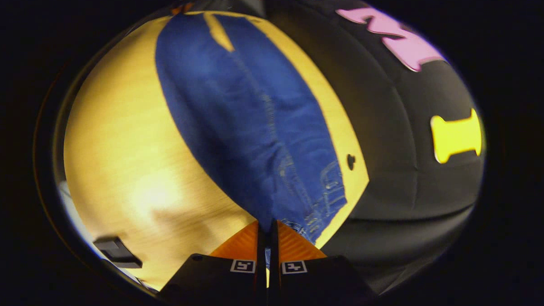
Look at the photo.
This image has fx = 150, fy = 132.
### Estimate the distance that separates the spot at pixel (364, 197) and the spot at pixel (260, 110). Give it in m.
~0.601m

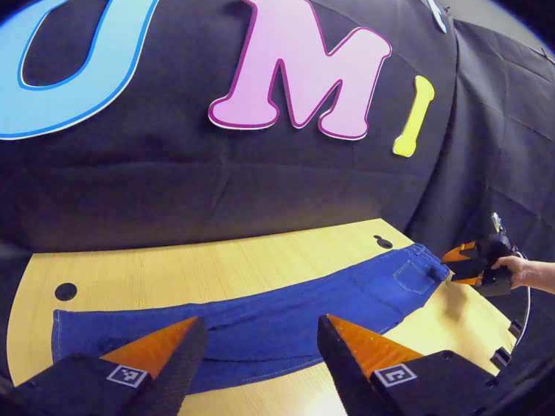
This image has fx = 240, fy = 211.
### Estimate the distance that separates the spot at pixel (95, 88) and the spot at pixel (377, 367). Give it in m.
~0.399m

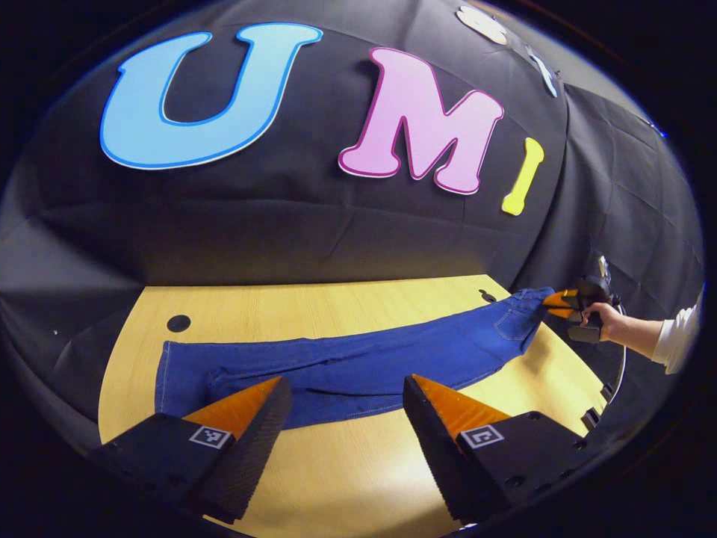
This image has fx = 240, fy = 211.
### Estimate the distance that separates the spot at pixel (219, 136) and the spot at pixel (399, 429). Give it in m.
~0.566m

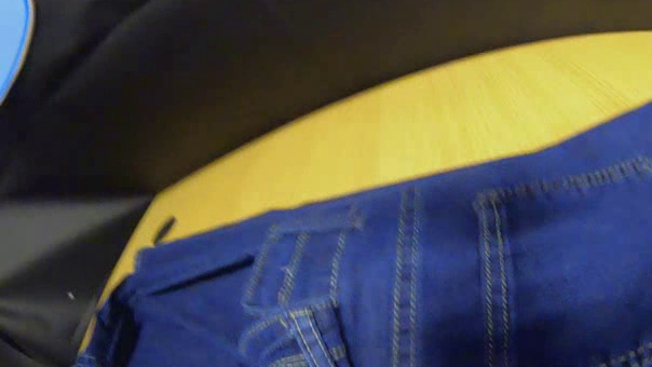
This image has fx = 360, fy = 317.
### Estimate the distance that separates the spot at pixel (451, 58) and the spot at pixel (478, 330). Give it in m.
~0.319m

